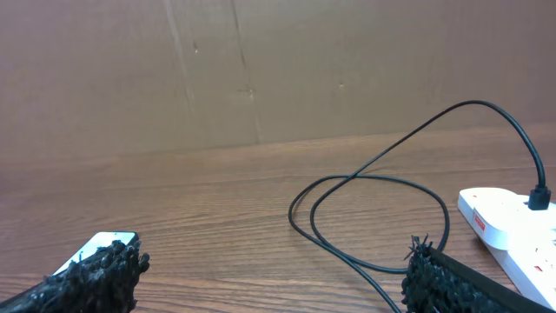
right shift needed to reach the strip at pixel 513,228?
yep
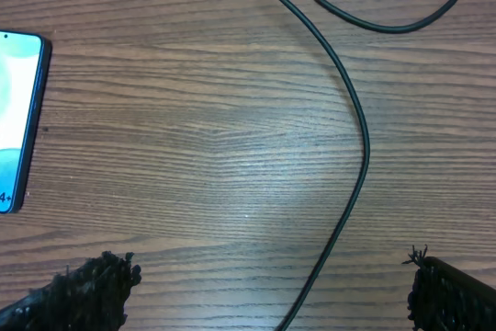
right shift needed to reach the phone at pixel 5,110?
nope
